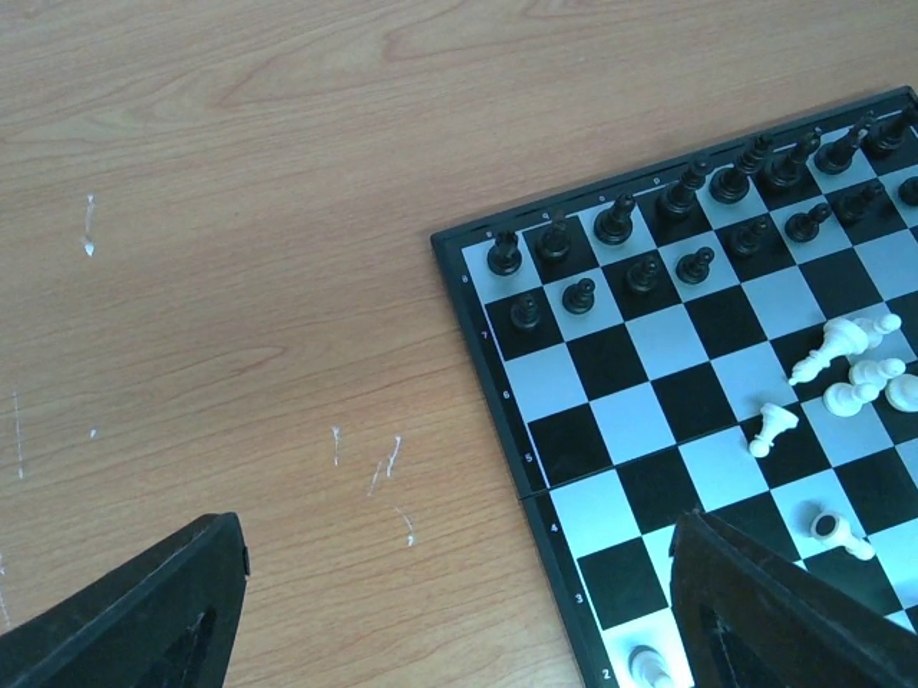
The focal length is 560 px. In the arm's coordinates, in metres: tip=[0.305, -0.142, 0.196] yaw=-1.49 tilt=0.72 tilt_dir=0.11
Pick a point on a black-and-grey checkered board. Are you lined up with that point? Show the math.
Black-and-grey checkered board: pixel (626, 404)
Where the gripper would land, going straight down: (467, 525)
Error right in the image ≈ 0.076 m
Error up in the image ≈ 0.056 m
Image right, in the arm's axes = (cos(yaw), sin(yaw)) = (cos(-1.49), sin(-1.49)) = (0.081, -0.997)
Image up, in the arm's axes = (-sin(yaw), cos(yaw)) = (0.997, 0.081)
Move = error right · image right + error up · image up = 0.076 · (0.081, -0.997) + 0.056 · (0.997, 0.081) = (0.062, -0.071) m
Goal = tip + move = (0.305, -0.142) + (0.062, -0.071) = (0.367, -0.213) m
Length of the move = √(0.062² + (-0.071)²) = 0.094 m
Lined up (within 0.02 m)? 0.094 ≥ 0.02, so no
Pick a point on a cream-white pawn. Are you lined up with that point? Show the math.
Cream-white pawn: pixel (779, 419)
Where the gripper would land, going straight down: (467, 525)
Error right in the image ≈ 0.140 m
Error up in the image ≈ 0.047 m
Image right, in the arm's axes = (cos(yaw), sin(yaw)) = (cos(-1.49), sin(-1.49)) = (0.081, -0.997)
Image up, in the arm's axes = (-sin(yaw), cos(yaw)) = (0.997, 0.081)
Move = error right · image right + error up · image up = 0.140 · (0.081, -0.997) + 0.047 · (0.997, 0.081) = (0.058, -0.136) m
Goal = tip + move = (0.305, -0.142) + (0.058, -0.136) = (0.363, -0.278) m
Length of the move = √(0.058² + (-0.136)²) = 0.148 m
Lined up (within 0.02 m)? 0.148 ≥ 0.02, so no
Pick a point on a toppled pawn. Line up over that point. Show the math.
Toppled pawn: pixel (801, 228)
Where the gripper would land, going straight down: (467, 525)
Error right in the image ≈ 0.168 m
Error up in the image ≈ 0.144 m
Image right, in the arm's axes = (cos(yaw), sin(yaw)) = (cos(-1.49), sin(-1.49)) = (0.081, -0.997)
Image up, in the arm's axes = (-sin(yaw), cos(yaw)) = (0.997, 0.081)
Move = error right · image right + error up · image up = 0.168 · (0.081, -0.997) + 0.144 · (0.997, 0.081) = (0.157, -0.156) m
Goal = tip + move = (0.305, -0.142) + (0.157, -0.156) = (0.462, -0.298) m
Length of the move = √(0.157² + (-0.156)²) = 0.221 m
Lined up already (within 0.02 m)? 0.221 ≥ 0.02, so no
